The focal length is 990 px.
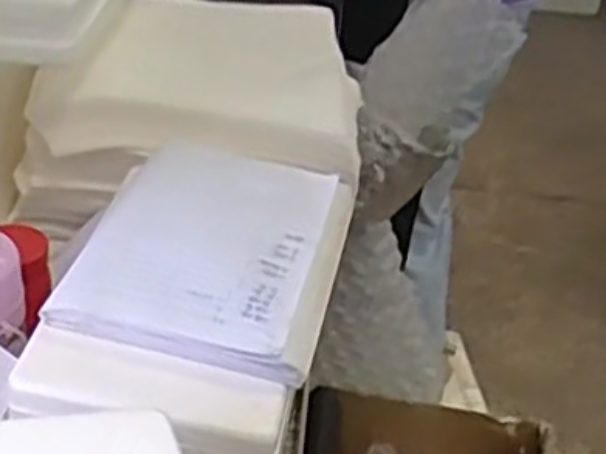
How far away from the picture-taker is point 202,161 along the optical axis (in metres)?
0.674

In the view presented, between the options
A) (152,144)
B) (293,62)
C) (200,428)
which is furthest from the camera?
(293,62)

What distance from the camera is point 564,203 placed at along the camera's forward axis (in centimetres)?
271.8

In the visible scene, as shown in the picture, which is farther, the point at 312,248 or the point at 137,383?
the point at 312,248

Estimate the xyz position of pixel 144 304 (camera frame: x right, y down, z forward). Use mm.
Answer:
(-88, 43, 548)

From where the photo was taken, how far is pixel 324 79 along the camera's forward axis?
0.915 metres

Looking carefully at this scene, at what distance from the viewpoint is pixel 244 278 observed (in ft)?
1.906

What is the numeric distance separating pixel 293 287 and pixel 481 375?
4.836ft

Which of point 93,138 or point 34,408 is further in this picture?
point 93,138

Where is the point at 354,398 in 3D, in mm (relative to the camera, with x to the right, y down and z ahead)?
(66, 225, 1301)

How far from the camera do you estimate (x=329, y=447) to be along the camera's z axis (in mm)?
1308

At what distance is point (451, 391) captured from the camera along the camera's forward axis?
186.4 centimetres

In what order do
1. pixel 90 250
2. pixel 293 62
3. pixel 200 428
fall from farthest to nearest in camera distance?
pixel 293 62
pixel 90 250
pixel 200 428

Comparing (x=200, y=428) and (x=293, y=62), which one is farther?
(x=293, y=62)

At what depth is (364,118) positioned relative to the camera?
113.9cm

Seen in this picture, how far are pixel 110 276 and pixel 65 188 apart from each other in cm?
28.2

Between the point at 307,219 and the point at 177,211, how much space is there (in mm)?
86

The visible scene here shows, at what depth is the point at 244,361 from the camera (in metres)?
0.529

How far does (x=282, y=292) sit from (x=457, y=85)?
612 mm

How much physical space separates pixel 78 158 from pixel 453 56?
0.483 m

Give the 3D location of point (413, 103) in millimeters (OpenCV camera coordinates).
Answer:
(123, -139, 1139)

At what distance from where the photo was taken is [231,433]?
0.503 metres

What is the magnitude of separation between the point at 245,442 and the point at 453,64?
704mm
